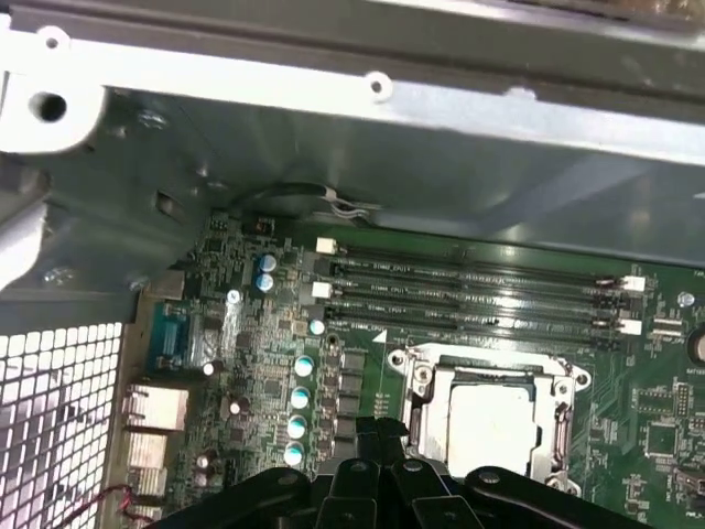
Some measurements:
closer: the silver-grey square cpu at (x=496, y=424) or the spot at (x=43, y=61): the spot at (x=43, y=61)
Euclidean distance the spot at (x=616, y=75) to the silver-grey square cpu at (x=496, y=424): 0.18 m
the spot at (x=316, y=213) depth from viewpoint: 0.21 m
